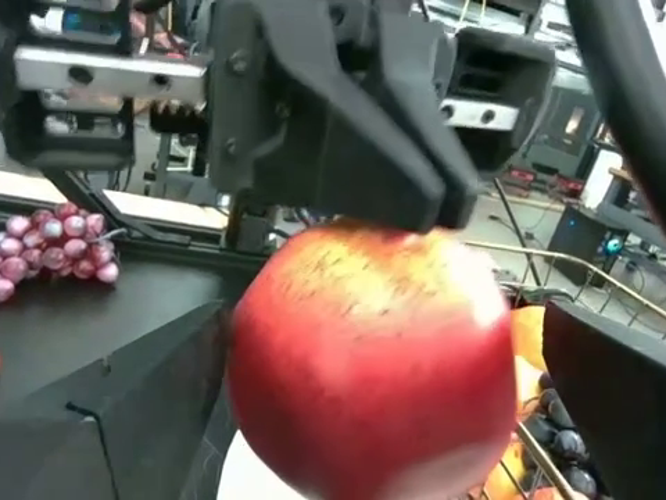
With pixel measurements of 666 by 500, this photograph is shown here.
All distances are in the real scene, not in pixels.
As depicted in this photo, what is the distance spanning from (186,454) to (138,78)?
106 millimetres

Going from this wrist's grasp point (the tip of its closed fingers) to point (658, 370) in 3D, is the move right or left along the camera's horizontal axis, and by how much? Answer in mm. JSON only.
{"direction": "right", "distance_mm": 36}

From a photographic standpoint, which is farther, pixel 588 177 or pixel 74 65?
pixel 588 177

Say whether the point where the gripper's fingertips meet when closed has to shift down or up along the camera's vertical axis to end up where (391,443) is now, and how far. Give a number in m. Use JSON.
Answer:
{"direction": "down", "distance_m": 0.022}

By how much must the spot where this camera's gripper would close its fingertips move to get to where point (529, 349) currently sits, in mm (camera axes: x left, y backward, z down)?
(-142, -244, 62)

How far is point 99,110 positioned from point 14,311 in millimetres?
300

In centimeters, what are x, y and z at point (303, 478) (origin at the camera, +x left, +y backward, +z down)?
(0.6, -9.8, 4.9)

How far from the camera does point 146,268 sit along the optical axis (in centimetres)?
46.8

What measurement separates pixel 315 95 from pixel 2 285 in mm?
371

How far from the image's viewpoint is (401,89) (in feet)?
0.408

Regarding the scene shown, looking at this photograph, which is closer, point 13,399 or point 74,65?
point 74,65

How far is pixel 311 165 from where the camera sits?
12.1 centimetres

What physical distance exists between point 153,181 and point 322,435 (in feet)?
8.651

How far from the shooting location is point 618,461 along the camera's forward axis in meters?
0.078

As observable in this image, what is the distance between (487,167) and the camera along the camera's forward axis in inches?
7.82

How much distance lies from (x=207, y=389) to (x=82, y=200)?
0.423 m

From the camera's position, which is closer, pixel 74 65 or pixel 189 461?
pixel 189 461

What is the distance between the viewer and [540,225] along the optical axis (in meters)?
3.890

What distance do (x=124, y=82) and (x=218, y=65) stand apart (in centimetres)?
3.0

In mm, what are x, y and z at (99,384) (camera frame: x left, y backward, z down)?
(35, -68, 20)

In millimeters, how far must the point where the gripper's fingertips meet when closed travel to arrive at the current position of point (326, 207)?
34

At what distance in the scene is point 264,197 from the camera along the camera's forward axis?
13.8 cm

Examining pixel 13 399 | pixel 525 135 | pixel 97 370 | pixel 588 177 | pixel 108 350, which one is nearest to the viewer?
pixel 97 370

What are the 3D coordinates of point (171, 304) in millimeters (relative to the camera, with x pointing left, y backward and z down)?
(149, -424, 50)

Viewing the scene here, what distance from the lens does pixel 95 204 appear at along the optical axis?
45.2cm

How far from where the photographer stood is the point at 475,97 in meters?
0.183

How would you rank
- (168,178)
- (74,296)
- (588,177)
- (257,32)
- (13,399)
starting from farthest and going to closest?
(588,177)
(168,178)
(74,296)
(13,399)
(257,32)
